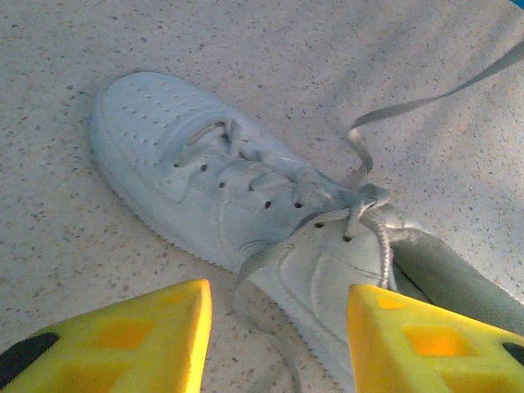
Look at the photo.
How far must the end effector move forward until its tips are level with the shoe at (201, 173) (inches)? -> 3.7 inches.
Would you say the shoe at (201, 173) is left or right of the gripper? -> Left.
